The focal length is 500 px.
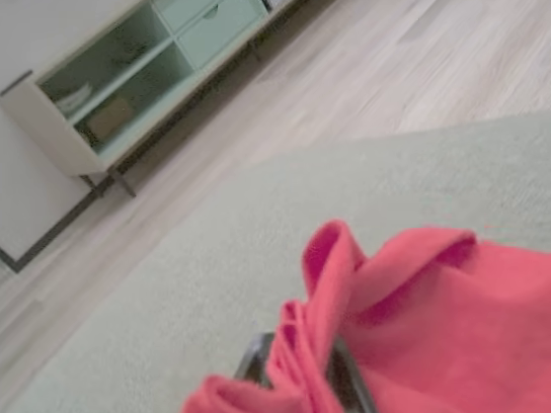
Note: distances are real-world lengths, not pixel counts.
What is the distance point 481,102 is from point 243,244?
91.5 cm

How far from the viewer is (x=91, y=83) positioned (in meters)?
2.08

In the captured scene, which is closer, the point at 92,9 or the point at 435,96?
the point at 435,96

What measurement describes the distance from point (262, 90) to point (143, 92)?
512 millimetres

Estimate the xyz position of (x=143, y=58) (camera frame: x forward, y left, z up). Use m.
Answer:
(2.012, 0.488, 0.537)

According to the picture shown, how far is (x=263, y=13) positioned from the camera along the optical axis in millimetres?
2280

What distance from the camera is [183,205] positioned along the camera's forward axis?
1613mm

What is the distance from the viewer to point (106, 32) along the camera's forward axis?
194.9 centimetres

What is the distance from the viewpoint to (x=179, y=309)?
1.149 ft

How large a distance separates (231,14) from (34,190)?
1.05 meters

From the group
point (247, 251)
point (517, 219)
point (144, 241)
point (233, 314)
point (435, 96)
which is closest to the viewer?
point (517, 219)

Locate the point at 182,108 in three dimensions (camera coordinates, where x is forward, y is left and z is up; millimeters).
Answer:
(2504, 434, 446)

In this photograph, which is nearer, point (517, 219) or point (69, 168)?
point (517, 219)

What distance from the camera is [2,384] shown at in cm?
133.9

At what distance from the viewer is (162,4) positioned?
198.9cm

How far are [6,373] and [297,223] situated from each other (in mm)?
1365

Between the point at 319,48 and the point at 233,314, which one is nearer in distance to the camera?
the point at 233,314

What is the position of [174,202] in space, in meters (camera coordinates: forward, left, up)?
(1.669, 0.326, 0.007)

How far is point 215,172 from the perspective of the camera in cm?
168.8

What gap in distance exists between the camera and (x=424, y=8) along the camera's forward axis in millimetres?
1808

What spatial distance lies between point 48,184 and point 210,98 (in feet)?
2.70

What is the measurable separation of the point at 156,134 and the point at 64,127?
587 mm

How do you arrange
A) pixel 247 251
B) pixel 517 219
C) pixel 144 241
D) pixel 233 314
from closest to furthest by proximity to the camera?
1. pixel 517 219
2. pixel 233 314
3. pixel 247 251
4. pixel 144 241
